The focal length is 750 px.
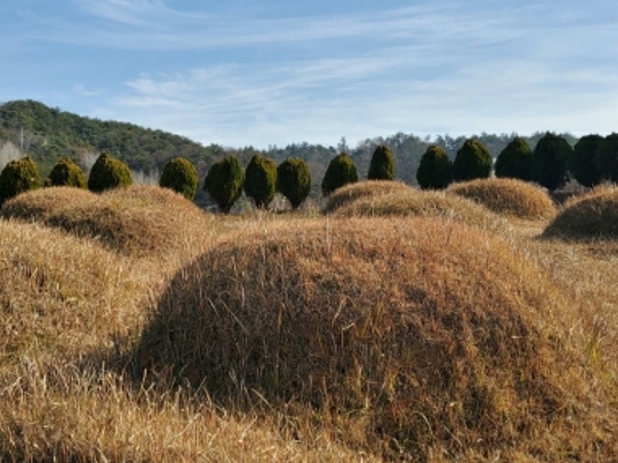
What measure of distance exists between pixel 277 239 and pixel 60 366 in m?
1.86

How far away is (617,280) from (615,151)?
17.9 meters

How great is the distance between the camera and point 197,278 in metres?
5.36

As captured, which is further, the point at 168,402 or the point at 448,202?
the point at 448,202

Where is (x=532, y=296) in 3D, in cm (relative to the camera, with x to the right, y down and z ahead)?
(156, 46, 539)

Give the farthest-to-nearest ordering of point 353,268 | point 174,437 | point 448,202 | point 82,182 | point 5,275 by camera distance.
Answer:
point 82,182 > point 448,202 > point 5,275 > point 353,268 > point 174,437

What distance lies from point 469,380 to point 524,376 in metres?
0.41

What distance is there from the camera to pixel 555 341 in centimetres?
514

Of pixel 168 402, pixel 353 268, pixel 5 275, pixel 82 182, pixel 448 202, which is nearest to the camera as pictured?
pixel 168 402

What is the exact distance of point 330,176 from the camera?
88.3 ft

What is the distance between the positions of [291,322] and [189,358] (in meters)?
0.76

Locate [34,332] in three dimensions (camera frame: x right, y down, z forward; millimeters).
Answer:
(-2345, 864, 6203)

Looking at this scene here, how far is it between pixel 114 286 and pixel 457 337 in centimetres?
390

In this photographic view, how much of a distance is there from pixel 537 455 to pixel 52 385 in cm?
291

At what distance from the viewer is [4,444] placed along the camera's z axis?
3.65 m

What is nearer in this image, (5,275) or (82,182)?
(5,275)

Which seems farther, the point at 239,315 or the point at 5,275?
the point at 5,275

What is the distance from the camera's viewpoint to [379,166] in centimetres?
2639

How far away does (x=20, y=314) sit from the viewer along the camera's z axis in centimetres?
632

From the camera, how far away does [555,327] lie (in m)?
5.22

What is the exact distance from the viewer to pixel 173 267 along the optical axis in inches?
270

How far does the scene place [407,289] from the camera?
16.5 feet

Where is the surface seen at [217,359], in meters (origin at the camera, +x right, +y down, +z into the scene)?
(-0.60, 0.84, 4.83)
